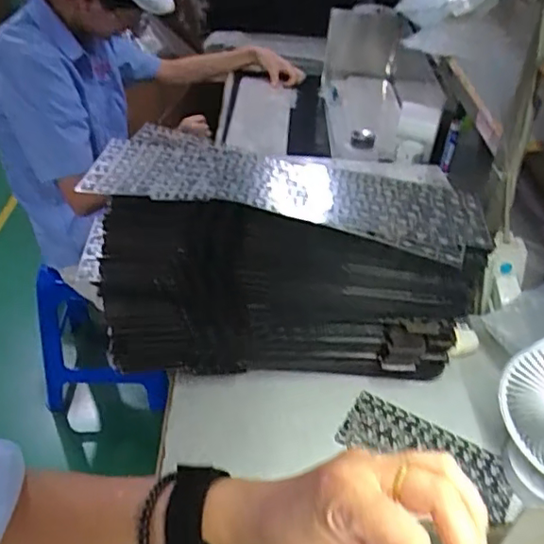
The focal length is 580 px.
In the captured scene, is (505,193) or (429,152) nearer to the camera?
(505,193)

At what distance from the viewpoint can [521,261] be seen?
0.74 metres

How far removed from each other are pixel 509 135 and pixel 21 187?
93.6cm

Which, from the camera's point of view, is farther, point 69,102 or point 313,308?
point 69,102

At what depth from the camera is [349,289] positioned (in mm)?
603

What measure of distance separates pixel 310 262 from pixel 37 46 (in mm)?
770

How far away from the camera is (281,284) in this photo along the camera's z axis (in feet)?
1.97

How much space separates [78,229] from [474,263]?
81.8 cm

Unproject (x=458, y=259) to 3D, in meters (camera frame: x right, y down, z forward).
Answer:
(0.173, -0.012, 0.542)

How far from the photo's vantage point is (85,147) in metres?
1.09

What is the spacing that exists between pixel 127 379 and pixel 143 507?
127.2cm

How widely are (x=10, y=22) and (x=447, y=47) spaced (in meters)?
0.75

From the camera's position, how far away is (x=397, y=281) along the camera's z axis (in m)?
0.59

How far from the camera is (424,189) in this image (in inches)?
24.83

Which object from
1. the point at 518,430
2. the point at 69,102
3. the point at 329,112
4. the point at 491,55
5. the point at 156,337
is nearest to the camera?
the point at 518,430

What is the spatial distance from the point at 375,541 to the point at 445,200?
44.6cm

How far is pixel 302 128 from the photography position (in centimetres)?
130.9

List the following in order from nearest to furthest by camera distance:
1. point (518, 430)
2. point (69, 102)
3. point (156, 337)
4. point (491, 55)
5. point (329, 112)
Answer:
point (518, 430), point (156, 337), point (491, 55), point (69, 102), point (329, 112)

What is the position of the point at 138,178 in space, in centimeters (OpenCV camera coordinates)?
(-13.7, -9.6, 60.0)

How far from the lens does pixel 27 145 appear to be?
1.09m

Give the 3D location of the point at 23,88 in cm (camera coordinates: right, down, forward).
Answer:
(-45.5, -33.6, 106.7)

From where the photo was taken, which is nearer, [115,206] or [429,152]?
[115,206]

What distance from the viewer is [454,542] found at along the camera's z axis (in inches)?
10.01
